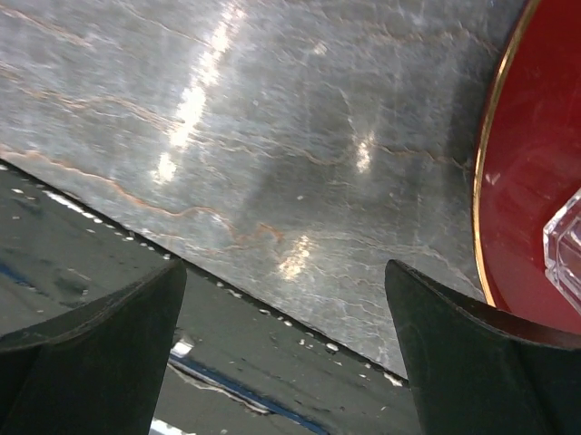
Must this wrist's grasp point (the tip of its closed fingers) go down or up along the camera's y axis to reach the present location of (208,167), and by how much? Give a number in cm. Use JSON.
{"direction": "up", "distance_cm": 4.6}

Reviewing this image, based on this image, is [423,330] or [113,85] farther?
[113,85]

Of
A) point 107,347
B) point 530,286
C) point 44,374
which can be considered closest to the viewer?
point 44,374

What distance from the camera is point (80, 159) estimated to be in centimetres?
17.7

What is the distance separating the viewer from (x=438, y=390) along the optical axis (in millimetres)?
98

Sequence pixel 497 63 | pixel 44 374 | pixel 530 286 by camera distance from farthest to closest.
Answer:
pixel 530 286 > pixel 497 63 > pixel 44 374

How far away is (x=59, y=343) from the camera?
2.70 inches

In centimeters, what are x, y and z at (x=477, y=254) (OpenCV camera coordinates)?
(9.3, 1.8, 17.4)

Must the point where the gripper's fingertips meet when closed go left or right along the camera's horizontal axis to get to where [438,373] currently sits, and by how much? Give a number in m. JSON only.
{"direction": "right", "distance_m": 0.044}

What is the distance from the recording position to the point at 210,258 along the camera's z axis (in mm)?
190

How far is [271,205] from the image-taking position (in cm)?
17.6

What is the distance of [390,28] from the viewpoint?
5.68 inches

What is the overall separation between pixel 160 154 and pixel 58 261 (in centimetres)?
9.0

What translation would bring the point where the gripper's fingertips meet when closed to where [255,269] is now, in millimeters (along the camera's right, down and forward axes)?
(-16, 7, 41)

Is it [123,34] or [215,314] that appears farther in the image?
[215,314]

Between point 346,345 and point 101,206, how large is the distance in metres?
0.154

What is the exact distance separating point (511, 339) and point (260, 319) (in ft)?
0.487

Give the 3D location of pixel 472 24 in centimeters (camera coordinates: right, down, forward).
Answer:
(7.4, -7.8, 14.1)

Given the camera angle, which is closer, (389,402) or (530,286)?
(530,286)

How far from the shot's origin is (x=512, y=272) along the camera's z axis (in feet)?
0.576

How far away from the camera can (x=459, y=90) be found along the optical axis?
15.0cm

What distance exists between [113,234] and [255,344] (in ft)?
0.330

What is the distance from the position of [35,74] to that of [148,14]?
63 mm

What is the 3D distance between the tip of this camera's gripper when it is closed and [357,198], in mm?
51

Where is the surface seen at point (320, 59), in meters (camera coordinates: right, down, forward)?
(0.013, -0.068, 0.151)

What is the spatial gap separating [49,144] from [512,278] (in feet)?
0.793

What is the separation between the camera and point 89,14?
0.501ft
